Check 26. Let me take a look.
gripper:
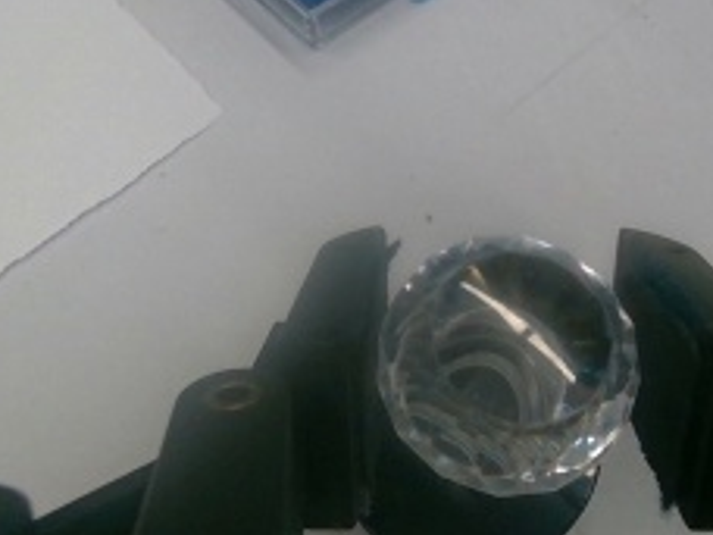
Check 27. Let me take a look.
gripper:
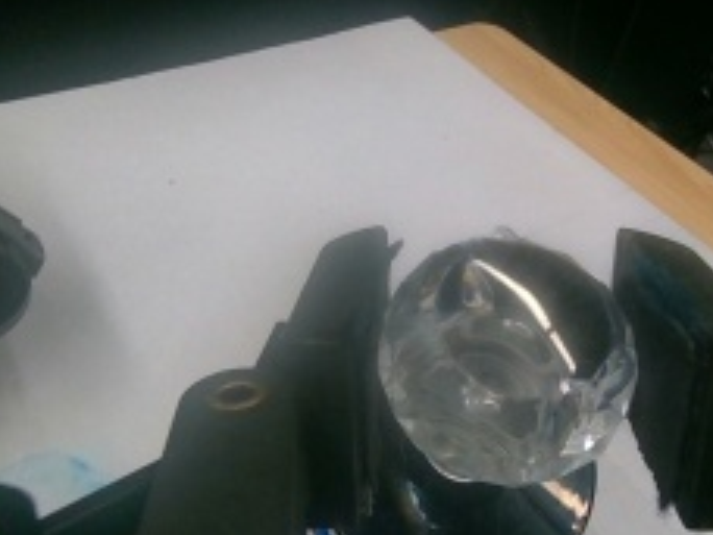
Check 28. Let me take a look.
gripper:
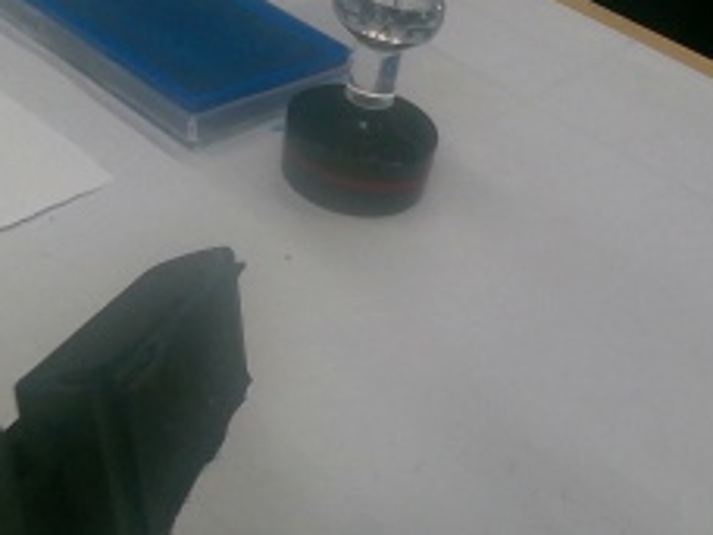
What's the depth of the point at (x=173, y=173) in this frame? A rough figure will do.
232 millimeters
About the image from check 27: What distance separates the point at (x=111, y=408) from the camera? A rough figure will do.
327 millimeters
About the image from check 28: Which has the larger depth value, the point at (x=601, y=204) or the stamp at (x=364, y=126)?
the point at (x=601, y=204)
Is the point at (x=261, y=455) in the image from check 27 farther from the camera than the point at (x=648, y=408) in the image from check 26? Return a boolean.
false
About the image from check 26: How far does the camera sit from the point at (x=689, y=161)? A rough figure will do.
177 millimeters
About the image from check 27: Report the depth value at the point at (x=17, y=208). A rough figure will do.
419 millimeters
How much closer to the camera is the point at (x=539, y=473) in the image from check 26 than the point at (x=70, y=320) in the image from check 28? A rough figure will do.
98 millimeters
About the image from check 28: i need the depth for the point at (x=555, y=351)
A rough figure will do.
201 millimeters
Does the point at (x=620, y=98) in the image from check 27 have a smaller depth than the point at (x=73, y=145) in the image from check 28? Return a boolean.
false
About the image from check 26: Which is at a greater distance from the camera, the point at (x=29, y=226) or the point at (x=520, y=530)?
the point at (x=29, y=226)
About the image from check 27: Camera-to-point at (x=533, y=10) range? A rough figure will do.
1483 millimeters
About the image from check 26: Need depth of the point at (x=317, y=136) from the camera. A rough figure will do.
182 millimeters
